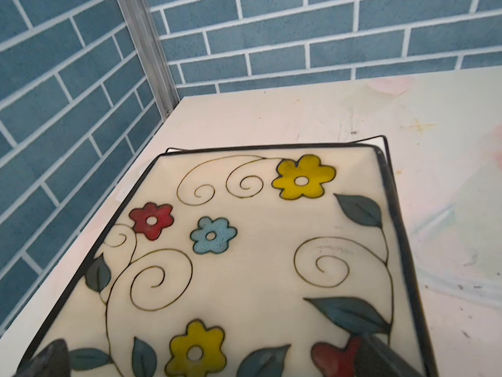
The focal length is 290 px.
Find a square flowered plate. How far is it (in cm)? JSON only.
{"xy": [247, 262], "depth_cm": 19.3}
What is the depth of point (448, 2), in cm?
34.7
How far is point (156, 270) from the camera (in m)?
0.21
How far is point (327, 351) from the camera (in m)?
0.15
